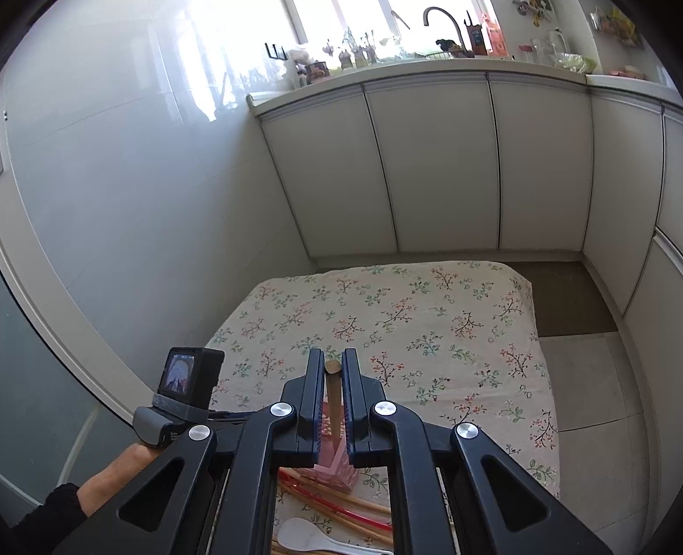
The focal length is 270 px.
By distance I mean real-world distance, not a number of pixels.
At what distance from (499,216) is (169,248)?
3.395ft

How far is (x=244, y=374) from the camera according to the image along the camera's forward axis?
426 mm

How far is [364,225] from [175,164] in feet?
2.309

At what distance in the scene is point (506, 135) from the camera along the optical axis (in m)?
0.645

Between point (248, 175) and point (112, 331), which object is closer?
point (112, 331)

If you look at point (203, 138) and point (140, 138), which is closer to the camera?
point (140, 138)

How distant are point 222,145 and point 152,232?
36.7 centimetres

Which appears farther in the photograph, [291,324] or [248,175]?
[248,175]

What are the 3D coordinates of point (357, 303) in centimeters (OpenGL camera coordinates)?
(3.1, -5.0, -50.4)

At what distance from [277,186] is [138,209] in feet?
1.959

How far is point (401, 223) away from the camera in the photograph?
96.8 centimetres

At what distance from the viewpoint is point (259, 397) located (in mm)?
382

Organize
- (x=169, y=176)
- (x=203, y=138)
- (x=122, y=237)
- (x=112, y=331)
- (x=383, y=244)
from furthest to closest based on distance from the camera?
(x=383, y=244)
(x=203, y=138)
(x=169, y=176)
(x=122, y=237)
(x=112, y=331)

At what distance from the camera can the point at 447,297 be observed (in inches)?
17.86

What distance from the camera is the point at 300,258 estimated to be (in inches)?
44.66

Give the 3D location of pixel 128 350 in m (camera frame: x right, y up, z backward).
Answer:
(-0.458, -0.153, -0.421)

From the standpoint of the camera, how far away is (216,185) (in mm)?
688

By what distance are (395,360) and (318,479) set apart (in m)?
0.208

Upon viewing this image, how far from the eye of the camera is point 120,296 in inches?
16.38

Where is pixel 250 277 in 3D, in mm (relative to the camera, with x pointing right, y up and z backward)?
(-297, 1, -835)

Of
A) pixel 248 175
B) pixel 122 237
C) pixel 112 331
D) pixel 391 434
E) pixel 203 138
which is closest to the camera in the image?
pixel 391 434

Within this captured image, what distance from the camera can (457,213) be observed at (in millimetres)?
873

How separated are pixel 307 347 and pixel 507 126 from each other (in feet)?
2.832
